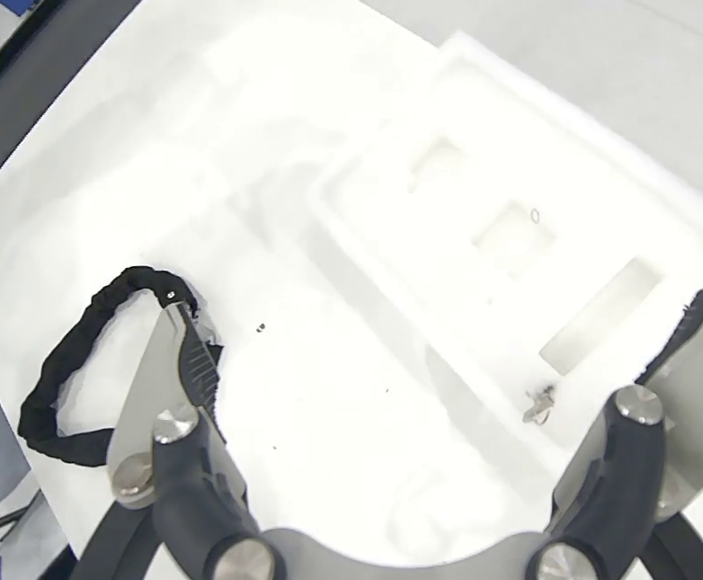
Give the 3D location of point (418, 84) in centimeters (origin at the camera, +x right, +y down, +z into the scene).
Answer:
(5.3, -17.3, 35.4)

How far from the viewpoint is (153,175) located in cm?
50.7

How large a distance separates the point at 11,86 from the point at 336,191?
115.9 cm

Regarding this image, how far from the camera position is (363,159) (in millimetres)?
361

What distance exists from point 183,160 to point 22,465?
57.4 cm

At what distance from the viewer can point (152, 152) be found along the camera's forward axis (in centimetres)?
51.5

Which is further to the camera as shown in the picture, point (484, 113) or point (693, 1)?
point (693, 1)

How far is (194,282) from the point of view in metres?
0.453

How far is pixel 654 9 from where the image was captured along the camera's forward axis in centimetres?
88.7

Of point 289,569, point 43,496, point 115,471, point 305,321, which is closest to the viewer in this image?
point 289,569

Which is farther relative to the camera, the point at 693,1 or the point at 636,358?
the point at 693,1

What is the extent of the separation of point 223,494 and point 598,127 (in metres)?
0.326

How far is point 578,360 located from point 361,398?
175 millimetres

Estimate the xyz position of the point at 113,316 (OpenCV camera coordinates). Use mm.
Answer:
(-245, 27, 480)

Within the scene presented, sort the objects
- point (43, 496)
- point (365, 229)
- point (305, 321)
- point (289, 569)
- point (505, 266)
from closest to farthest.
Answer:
point (289, 569)
point (505, 266)
point (365, 229)
point (305, 321)
point (43, 496)

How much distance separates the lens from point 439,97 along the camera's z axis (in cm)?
34.7

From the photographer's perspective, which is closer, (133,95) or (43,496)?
(133,95)

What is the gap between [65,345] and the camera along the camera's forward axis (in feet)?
1.570

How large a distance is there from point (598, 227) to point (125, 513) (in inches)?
11.87

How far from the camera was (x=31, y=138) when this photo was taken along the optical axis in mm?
612

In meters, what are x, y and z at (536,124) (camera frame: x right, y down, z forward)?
(0.138, -0.127, 0.309)

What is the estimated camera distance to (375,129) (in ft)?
1.190

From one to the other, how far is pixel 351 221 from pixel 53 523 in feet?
2.630
